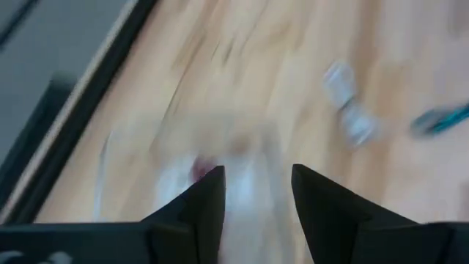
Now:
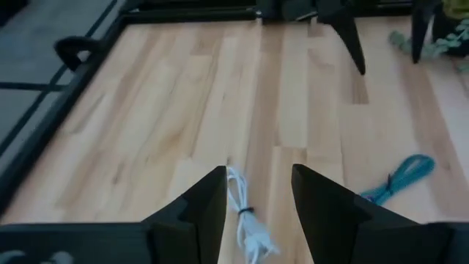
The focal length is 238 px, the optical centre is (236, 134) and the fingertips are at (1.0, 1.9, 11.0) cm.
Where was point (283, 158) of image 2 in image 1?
[381, 75]
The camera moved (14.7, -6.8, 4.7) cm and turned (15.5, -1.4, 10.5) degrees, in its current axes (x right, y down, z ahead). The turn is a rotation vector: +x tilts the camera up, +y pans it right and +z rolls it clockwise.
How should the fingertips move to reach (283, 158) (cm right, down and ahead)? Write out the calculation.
Match in image 1: (381, 75)
Lens distortion: small
With the camera's turn undone = (381, 75) rotated by (-15.5, 1.4, -10.5) degrees = (375, 115)
Parallax in x = 375 - 283 = 92 px
Pixels from centre = 375 - 236 = 139 px
Depth = (focal length * move right - pixels from centre * move ahead) / parallax = (238 * 14.7 - 139 * 4.7) / 92 = (3498.6 - 653.3) / 92 = 2845.3 / 92 = 30.9 cm
Right of the camera = (x - centre x) * depth / focal length = (283 - 236) * 30.9 / 238 = 6.1 cm
Down from the camera = (y - centre y) * depth / focal length = (158 - 134) * 30.9 / 238 = 3.1 cm
Offset = (right, down, depth) - fingertips = (6.1, 3.1, 30.9) - (1.0, 1.9, 11.0) = (5.1, 1.2, 19.9) cm
If I closed now, would that point be between the fingertips? no
